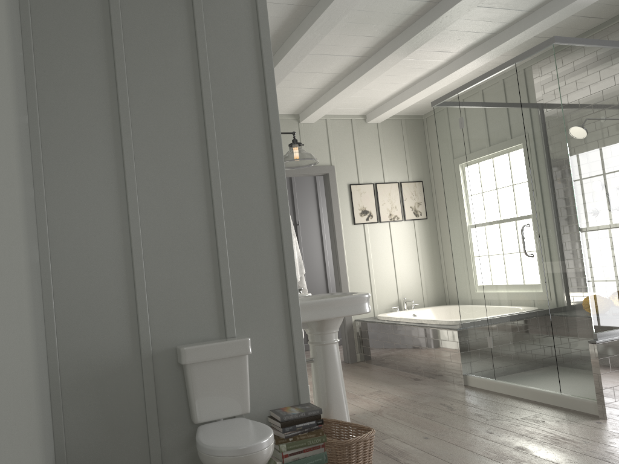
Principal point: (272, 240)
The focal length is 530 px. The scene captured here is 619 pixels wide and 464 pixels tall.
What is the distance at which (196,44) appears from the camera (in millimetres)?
2635

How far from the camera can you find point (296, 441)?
2.43 m

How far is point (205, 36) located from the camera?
2649 millimetres

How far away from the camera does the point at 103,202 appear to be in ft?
7.91

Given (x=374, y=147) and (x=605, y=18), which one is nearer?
(x=605, y=18)

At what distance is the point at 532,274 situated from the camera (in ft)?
12.0

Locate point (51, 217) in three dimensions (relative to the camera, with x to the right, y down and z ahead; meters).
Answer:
(-0.96, -0.10, 2.33)

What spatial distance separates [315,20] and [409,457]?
2736mm

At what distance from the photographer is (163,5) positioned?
8.52 feet

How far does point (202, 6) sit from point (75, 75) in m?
0.72

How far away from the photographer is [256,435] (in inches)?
83.1

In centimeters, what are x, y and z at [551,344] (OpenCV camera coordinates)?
(186, 69, 355)

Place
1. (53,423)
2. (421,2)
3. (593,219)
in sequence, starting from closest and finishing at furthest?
(53,423) → (593,219) → (421,2)

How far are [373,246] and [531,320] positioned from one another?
252cm

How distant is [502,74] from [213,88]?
225 cm

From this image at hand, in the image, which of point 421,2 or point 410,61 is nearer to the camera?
point 421,2

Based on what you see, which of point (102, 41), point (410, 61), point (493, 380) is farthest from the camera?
point (410, 61)

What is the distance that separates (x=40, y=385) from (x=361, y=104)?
4791mm

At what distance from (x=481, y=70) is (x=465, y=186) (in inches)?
62.4

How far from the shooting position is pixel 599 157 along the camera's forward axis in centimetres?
341

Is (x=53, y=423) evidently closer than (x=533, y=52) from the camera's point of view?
Yes

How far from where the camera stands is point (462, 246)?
428 cm

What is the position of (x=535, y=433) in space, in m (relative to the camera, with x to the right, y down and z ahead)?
(1.50, 1.10, 3.05)
